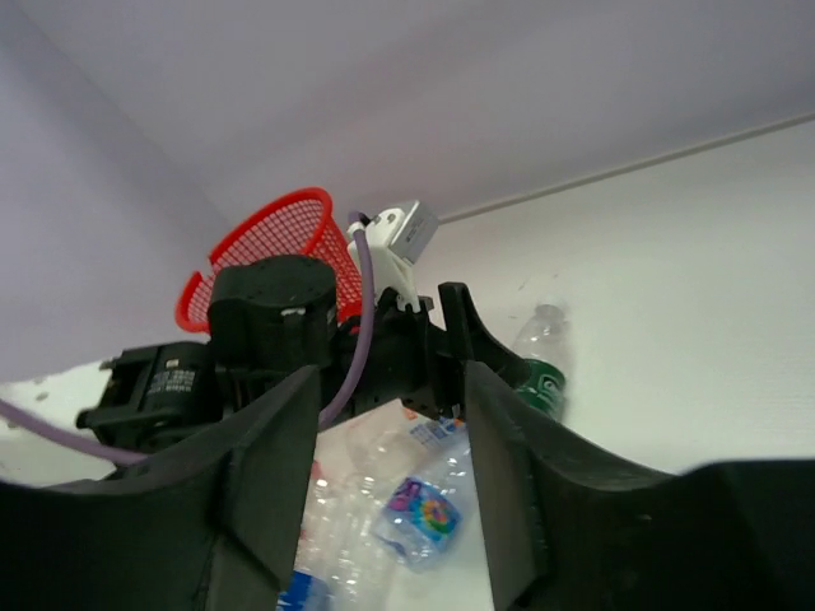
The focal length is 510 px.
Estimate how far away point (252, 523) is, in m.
0.09
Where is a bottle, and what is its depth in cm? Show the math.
Position in the image: (425, 512)
Opposite edges: (412, 474), (463, 522)
Size in pixels = √((463 - 412)² + (522 - 474)²) = 70 px
Real size ≈ 6.3 cm
Distance from the camera = focal length · real size / size in pixels = 510 · 6.3 / 70 = 45.9 cm
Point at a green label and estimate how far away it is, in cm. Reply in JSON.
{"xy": [541, 391], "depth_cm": 46.6}
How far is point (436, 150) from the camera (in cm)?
82.7
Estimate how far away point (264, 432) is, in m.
0.09
